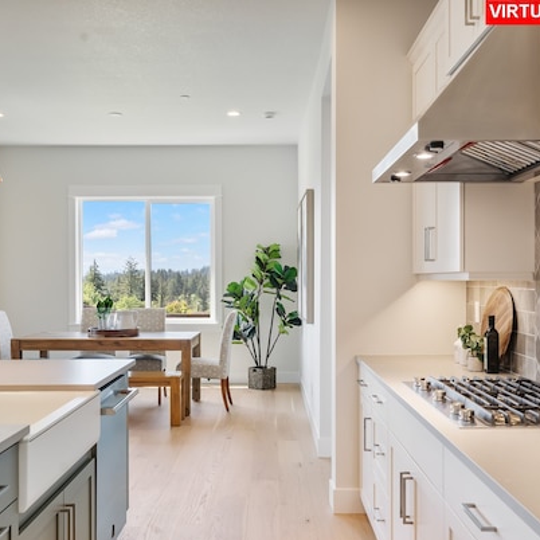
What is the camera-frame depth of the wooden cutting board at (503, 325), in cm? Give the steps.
Edge pixels: (503, 286), (499, 356)
Real span across the view ≈ 32.5 cm
Span in the image = √((503 − 499)² + (356 − 286)²) = 70 px
Focal length ≈ 630 px
Distance from the camera = focal length × real span / span in the image = 630 × 32.5 / 70 = 292.5 cm
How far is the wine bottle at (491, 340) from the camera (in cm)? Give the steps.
Edge pixels: (491, 314), (491, 373)
Real span across the view ≈ 26.2 cm
Span in the image = 373 − 314 = 59 px
Distance from the camera = focal length × real span / span in the image = 630 × 26.2 / 59 = 279.8 cm
